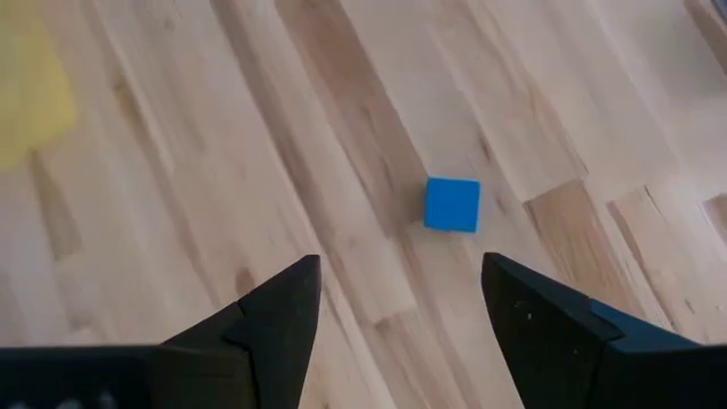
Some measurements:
Q: Stitching this image onto the left end of a panorama, would the yellow block at column 36, row 98 sit nearer the stitch line than the far edge?
A: no
Q: If this photo were rotated a quarter turn counterclockwise, would the blue cube at column 452, row 193 end up below or above the yellow block at column 36, row 98?
A: above
Q: Trimming the picture strip by strip from its top, does the blue cube at column 452, row 193 survive longer than the yellow block at column 36, row 98?
A: yes
